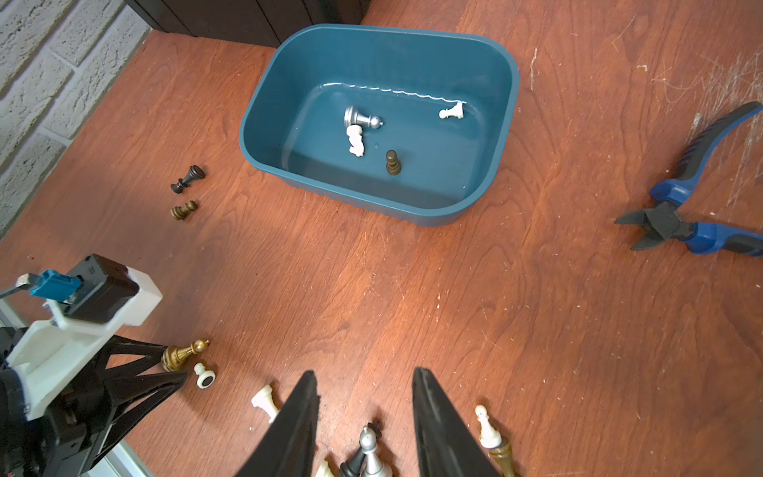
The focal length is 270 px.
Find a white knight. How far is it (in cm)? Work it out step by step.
Location: (355, 140)
Opposite edges: (353, 126), (356, 155)
Apparent span = sqrt((356 - 353)^2 + (155 - 126)^2) = 29 px
True span ≈ 3.1 cm
Distance = focal length * true span / apparent span = 270 * 3.1 / 29 = 28.9 cm
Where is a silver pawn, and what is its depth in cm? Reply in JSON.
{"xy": [361, 117], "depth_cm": 30.1}
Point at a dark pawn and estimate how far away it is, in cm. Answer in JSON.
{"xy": [392, 162], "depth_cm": 26.8}
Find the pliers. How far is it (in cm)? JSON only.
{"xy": [665, 219], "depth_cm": 20.6}
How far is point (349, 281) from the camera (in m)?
0.270
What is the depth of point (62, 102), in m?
0.476
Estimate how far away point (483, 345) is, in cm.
22.8
